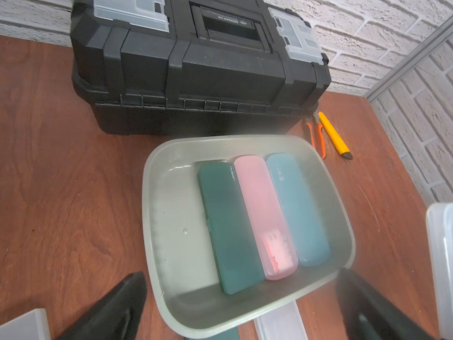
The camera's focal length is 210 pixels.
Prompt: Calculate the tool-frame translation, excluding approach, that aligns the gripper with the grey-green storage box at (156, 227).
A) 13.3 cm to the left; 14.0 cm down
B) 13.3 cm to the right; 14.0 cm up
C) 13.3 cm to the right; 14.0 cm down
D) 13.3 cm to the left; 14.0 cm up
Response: A)

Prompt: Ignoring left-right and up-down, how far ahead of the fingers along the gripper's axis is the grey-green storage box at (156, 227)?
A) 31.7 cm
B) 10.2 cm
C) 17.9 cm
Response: C)

